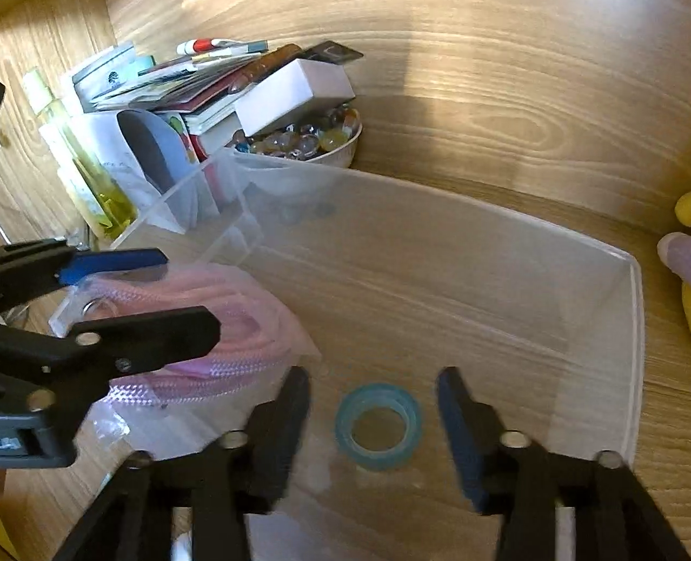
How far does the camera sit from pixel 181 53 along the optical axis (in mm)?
274

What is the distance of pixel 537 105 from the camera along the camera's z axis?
0.652 feet

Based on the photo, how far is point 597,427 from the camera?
88mm

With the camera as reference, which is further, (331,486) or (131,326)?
(331,486)

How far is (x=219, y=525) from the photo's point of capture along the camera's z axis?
0.047 meters

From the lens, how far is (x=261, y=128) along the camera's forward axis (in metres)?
0.238

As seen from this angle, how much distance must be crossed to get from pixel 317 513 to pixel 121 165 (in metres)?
0.307

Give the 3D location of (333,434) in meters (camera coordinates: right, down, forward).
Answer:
(-0.007, 0.077, 0.156)

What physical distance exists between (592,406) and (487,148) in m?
0.220

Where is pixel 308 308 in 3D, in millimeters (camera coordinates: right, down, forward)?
(-23, 17, 210)

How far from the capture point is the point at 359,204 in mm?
180

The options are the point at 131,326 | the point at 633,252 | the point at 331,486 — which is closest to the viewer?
the point at 131,326

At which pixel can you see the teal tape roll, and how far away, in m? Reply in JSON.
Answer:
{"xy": [378, 425], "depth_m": 0.149}

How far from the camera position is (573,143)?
203 millimetres

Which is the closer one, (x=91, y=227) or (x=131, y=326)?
(x=131, y=326)

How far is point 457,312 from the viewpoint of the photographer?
0.620 ft

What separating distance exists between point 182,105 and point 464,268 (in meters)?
0.232

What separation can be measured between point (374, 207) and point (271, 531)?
17.6 centimetres
